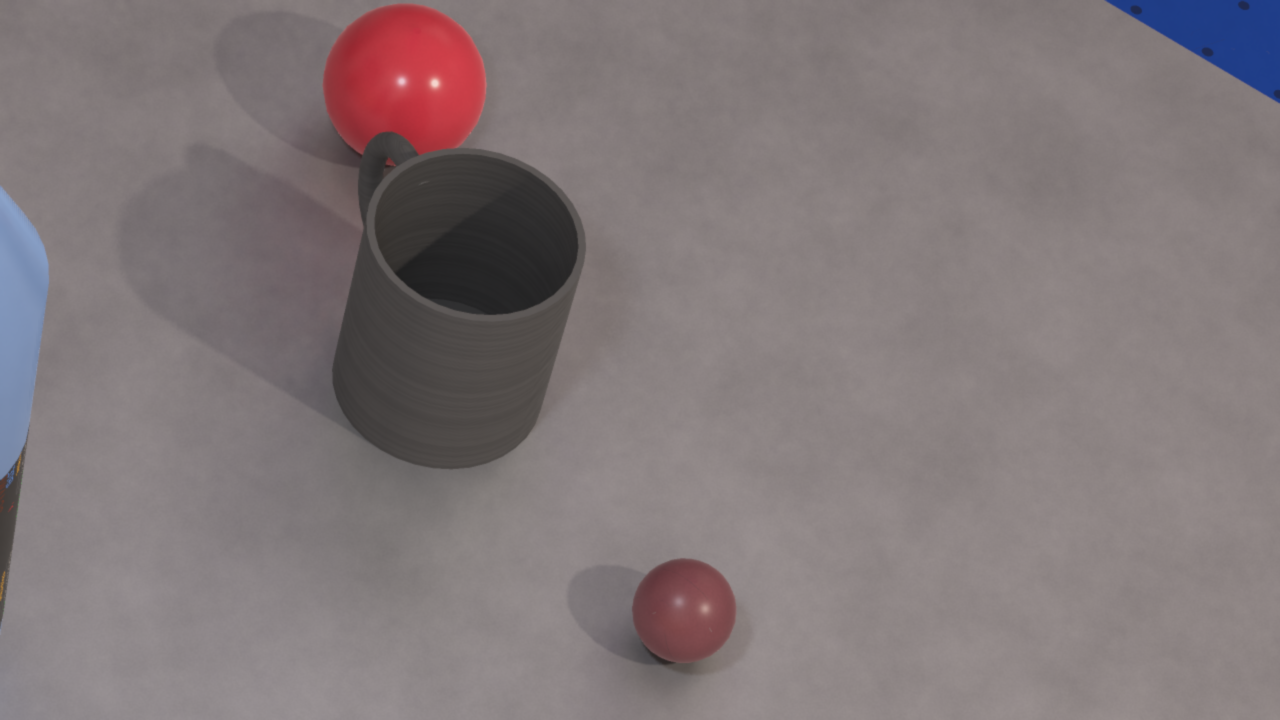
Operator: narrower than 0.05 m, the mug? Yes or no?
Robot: No
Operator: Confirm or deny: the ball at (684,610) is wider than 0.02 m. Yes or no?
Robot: Yes
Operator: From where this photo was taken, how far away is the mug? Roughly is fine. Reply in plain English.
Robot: It's about 1.7 m away.
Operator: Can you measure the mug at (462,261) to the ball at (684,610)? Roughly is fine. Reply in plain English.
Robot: About 0.2 m.
